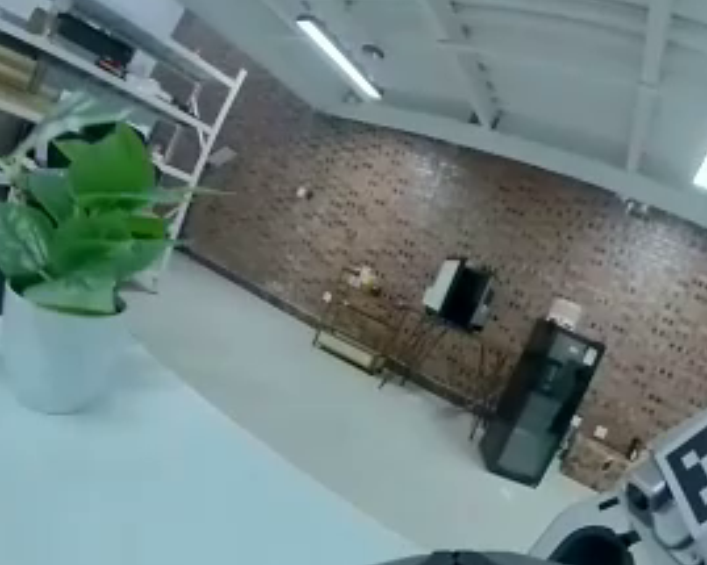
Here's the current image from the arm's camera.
### Depth to the spot at (561, 143), please. Answer in metres.
Approximately 3.44 metres.

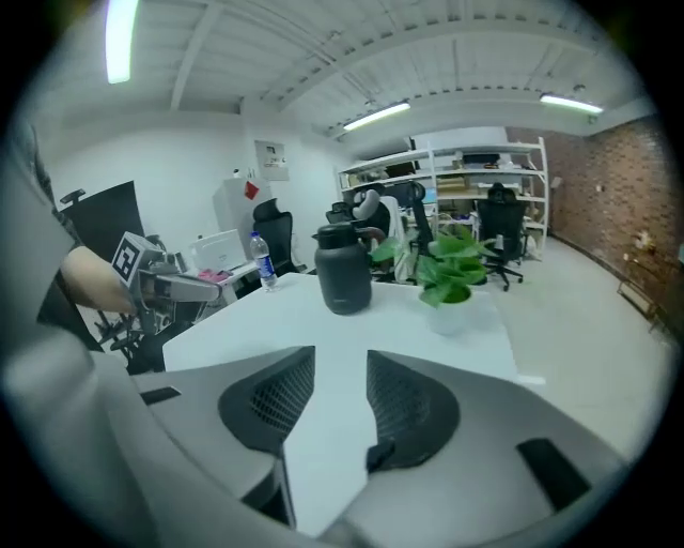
### Depth to the spot at (375, 121), please. Answer in metres.
Approximately 2.58 metres.

